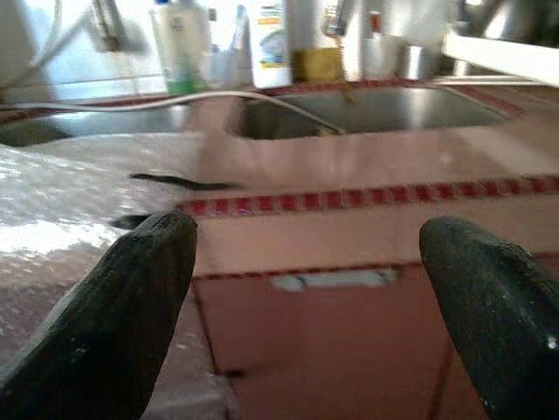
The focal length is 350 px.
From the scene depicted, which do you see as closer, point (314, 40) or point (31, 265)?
point (31, 265)

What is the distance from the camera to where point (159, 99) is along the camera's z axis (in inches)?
29.37

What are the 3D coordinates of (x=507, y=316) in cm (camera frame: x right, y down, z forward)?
(4.2, 2.0, 6.3)

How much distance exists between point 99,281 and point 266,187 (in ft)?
0.882

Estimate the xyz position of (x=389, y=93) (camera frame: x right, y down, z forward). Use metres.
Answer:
(0.238, -0.241, 0.748)

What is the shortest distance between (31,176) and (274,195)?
0.773 feet

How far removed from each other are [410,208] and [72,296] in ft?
0.919

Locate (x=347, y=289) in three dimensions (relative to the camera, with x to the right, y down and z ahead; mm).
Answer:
(83, 100, 421)

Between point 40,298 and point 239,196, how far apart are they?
207 millimetres

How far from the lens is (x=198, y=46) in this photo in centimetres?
76.0

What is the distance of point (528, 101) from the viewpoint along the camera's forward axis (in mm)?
539

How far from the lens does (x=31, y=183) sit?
0.328 meters

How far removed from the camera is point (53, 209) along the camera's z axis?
30.1cm

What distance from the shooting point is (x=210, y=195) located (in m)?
0.321

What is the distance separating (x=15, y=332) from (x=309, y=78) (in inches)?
27.03

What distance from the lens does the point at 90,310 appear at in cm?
5.9

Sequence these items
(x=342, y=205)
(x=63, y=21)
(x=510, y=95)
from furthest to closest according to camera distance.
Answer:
(x=63, y=21) → (x=510, y=95) → (x=342, y=205)

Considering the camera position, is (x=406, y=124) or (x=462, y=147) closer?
(x=462, y=147)

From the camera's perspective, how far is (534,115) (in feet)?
1.555

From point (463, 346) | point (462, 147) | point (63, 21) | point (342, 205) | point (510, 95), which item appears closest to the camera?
point (463, 346)

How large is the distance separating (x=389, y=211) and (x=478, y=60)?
1.487ft

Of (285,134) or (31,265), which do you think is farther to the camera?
(285,134)

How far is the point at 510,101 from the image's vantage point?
21.52 inches
